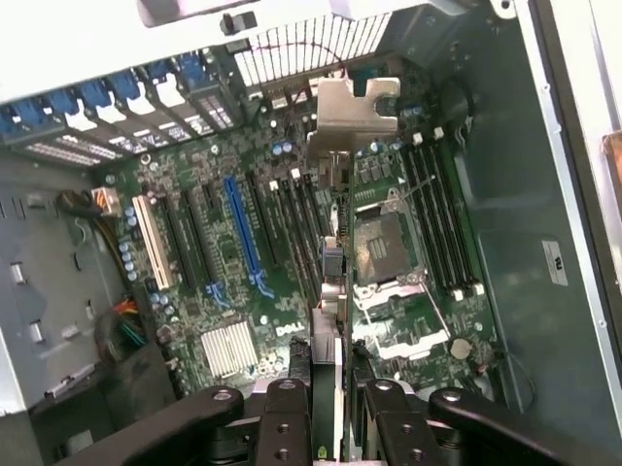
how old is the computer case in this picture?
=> can't tell its age just from the photo.
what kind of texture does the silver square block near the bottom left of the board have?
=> it has a ridged, finned surface.
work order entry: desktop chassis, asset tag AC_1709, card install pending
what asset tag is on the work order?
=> it's AC_1709.
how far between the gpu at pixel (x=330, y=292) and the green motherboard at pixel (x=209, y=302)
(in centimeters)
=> 23.3
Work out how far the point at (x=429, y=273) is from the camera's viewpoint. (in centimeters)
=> 36.1
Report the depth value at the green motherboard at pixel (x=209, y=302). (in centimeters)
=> 35.6
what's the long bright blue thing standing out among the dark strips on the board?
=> it's an expansion card slot.
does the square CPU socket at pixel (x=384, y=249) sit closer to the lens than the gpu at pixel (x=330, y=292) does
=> No.
